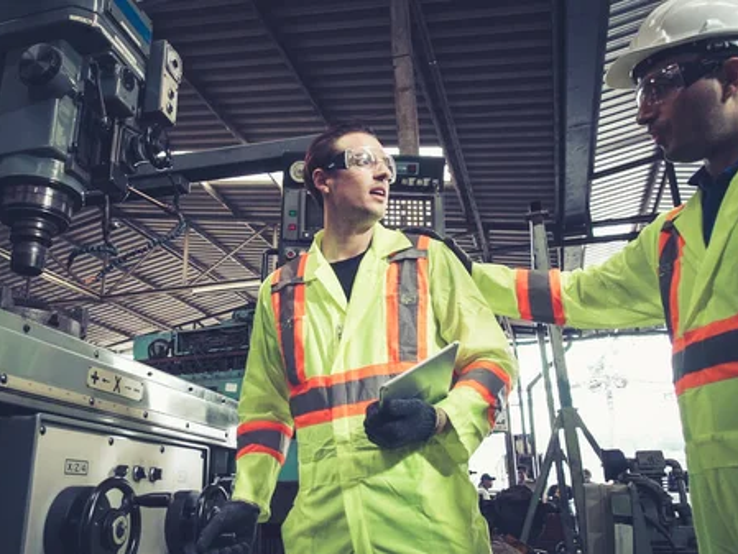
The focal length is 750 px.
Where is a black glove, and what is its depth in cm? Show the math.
Pixel: (400, 421)
Opposite edges: (365, 424), (436, 418)
Apparent span = √((436 − 365)² + (424 − 418)²) = 71 px
True span ≈ 11.1 cm
Depth = focal length × true span / apparent span = 750 × 11.1 / 71 = 117.3 cm
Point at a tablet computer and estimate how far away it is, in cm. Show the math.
Pixel: (424, 377)
Opposite edges: (380, 398), (456, 357)
Apparent span = √((456 − 380)² + (398 − 357)²) = 86 px
True span ≈ 13.6 cm
Depth = focal length × true span / apparent span = 750 × 13.6 / 86 = 118.6 cm
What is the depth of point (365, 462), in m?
1.219
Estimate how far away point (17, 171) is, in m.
1.253
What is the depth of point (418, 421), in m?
1.162
